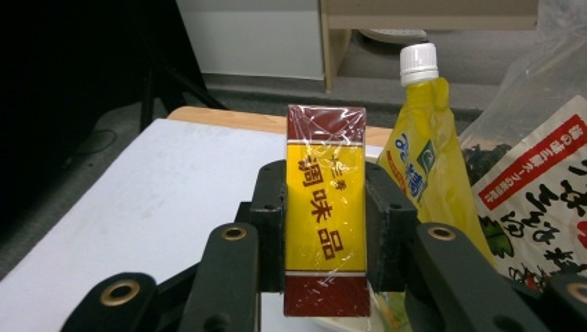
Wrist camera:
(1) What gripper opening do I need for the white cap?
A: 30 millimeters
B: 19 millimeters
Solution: B: 19 millimeters
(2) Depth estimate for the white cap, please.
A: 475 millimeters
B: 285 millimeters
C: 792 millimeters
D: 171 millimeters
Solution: D: 171 millimeters
